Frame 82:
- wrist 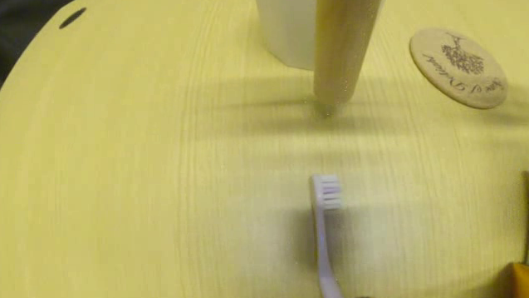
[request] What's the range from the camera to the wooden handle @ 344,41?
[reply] around 93 mm
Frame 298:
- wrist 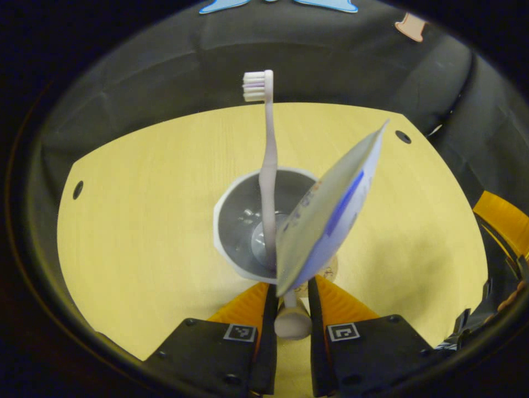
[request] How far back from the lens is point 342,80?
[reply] around 366 mm
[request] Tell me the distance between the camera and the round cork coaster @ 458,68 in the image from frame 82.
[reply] around 169 mm
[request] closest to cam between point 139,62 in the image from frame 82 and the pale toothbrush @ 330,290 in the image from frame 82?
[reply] the pale toothbrush @ 330,290 in the image from frame 82
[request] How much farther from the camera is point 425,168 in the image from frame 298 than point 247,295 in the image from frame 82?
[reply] 171 mm
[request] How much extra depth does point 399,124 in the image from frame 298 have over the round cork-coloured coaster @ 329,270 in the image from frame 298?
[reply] around 188 mm
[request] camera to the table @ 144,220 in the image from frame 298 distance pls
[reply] around 233 mm
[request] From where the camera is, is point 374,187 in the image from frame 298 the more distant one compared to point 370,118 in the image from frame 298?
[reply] nope
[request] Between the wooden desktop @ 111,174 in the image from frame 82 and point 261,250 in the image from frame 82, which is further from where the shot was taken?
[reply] the wooden desktop @ 111,174 in the image from frame 82
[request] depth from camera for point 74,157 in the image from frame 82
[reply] around 187 mm
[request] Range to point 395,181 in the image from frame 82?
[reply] around 145 mm
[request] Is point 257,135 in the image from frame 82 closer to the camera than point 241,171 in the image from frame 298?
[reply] yep
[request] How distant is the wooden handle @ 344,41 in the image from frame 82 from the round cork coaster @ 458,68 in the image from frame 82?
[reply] around 152 mm
